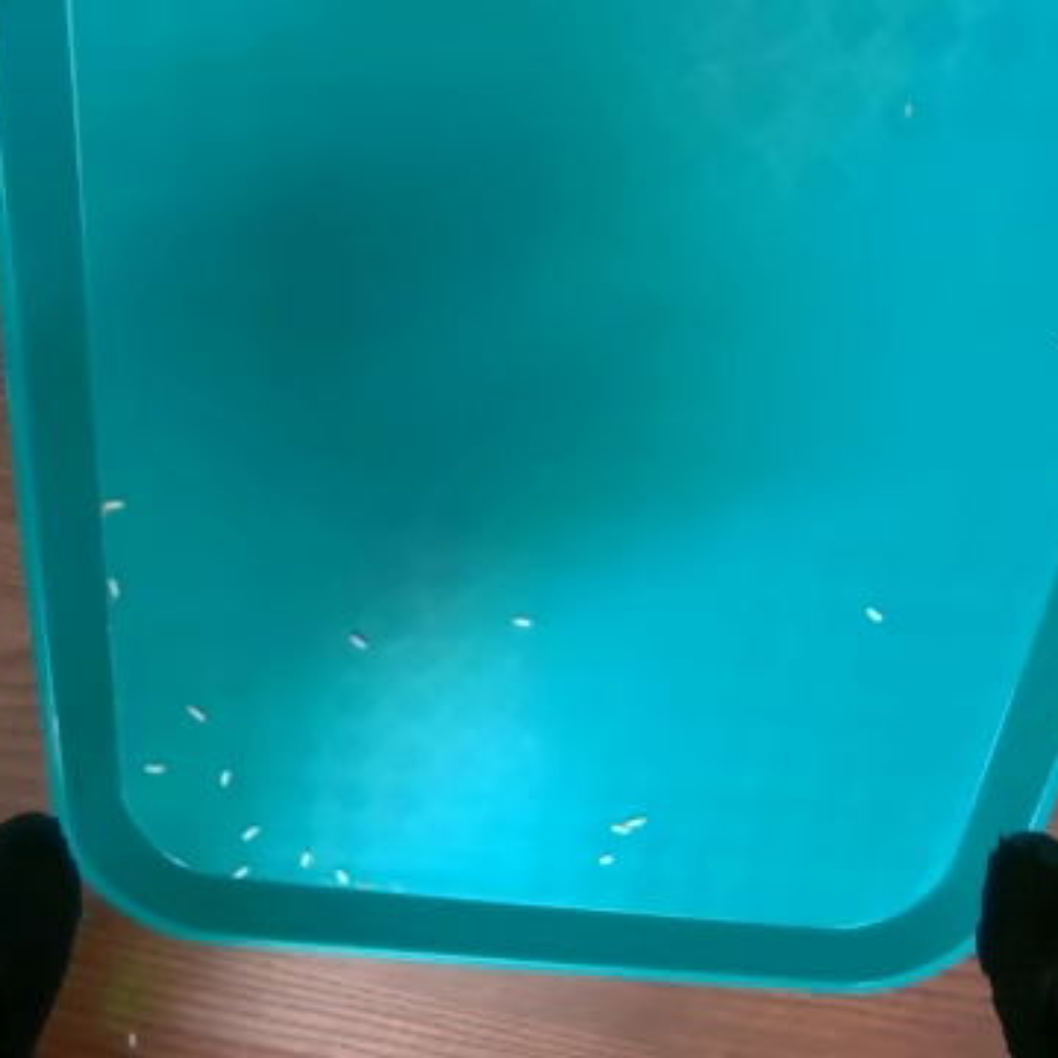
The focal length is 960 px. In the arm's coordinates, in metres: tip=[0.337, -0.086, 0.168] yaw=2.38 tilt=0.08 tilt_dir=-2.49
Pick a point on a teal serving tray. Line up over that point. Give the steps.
Teal serving tray: at (624, 348)
Spot straight below the gripper: (522, 418)
Gap right in the image: about 0.027 m
Gap up in the image: about 0.018 m
Image right, in the arm's axes = (cos(yaw), sin(yaw)) = (cos(2.38), sin(2.38)) = (-0.724, 0.690)
Image up, in the arm's axes = (-sin(yaw), cos(yaw)) = (-0.690, -0.724)
Move = gap right * image right + gap up * image up = 0.027 * (-0.724, 0.690) + 0.018 * (-0.690, -0.724) = (-0.032, 0.006) m
New position = tip + move = (0.337, -0.086) + (-0.032, 0.006) = (0.305, -0.080) m
Length of the move = sqrt((-0.032)^2 + 0.006^2) = 0.033 m
Already lined up (within 0.02 m)? 0.033 >= 0.02, so no
